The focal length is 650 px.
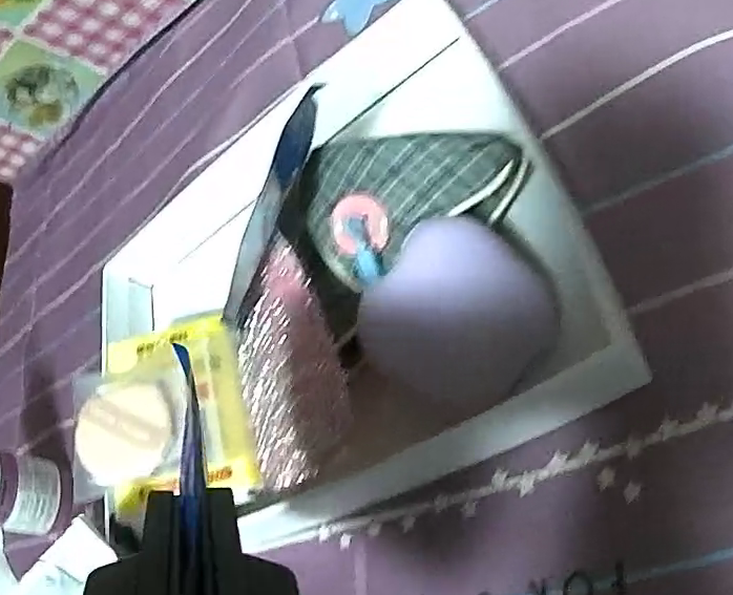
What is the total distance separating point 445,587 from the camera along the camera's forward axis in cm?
22.4

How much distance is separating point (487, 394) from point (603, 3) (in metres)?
0.180

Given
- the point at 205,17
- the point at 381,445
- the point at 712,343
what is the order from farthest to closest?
the point at 205,17
the point at 381,445
the point at 712,343

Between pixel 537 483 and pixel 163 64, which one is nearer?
pixel 537 483

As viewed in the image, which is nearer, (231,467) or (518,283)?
(518,283)

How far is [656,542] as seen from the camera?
0.183 meters

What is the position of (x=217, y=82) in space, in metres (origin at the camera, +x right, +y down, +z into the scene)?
(-0.103, -0.161, 0.453)

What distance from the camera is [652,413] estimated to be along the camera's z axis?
0.200 meters

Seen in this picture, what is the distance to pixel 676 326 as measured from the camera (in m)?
0.203

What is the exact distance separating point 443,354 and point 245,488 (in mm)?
115

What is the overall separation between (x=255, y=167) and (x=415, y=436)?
17.8 cm

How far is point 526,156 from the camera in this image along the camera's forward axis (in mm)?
228

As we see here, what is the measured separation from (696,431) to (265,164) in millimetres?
258

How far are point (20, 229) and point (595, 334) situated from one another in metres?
0.659

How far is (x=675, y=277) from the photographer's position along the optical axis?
0.683ft

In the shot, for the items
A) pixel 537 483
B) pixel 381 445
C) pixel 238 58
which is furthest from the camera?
pixel 238 58

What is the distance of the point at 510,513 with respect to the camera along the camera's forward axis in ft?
0.720

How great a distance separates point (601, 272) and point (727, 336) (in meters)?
0.050

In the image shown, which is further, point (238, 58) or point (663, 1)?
point (238, 58)

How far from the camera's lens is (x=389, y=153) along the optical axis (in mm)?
243

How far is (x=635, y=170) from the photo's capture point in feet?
0.750

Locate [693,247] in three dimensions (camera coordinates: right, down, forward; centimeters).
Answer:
(11.7, -1.9, 20.6)

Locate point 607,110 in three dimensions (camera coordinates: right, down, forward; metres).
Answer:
(0.102, -0.075, 0.243)
